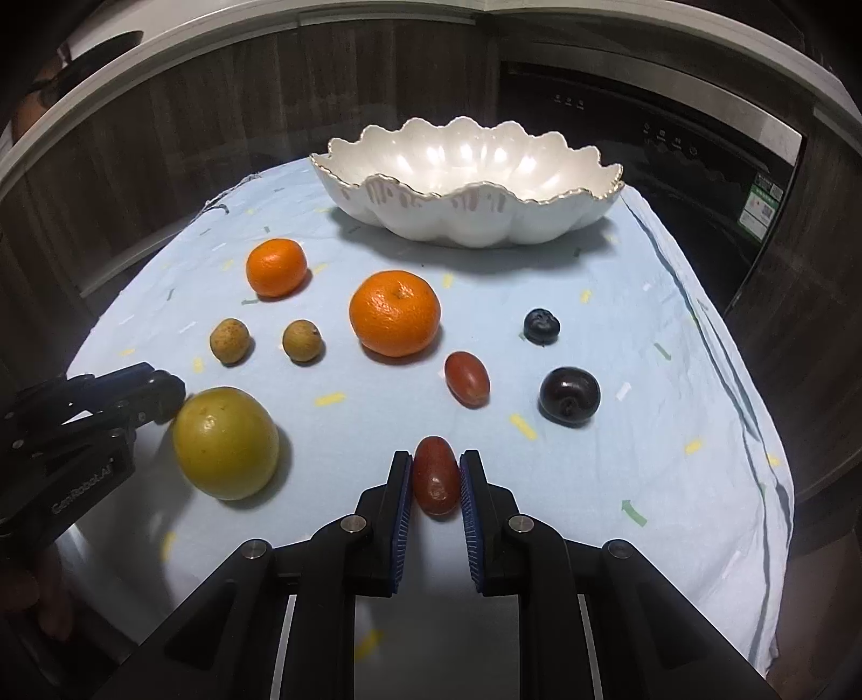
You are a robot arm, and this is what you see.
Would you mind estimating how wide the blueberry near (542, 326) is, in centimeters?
2.1cm
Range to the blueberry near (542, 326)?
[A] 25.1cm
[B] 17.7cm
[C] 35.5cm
[B] 17.7cm
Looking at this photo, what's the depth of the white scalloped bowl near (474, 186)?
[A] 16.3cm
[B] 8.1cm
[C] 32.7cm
[A] 16.3cm
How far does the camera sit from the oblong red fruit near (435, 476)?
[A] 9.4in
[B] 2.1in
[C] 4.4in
[C] 4.4in
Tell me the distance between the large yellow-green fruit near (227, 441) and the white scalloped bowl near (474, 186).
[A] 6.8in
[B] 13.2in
[A] 6.8in
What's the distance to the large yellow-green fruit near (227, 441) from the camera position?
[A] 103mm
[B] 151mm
[A] 103mm
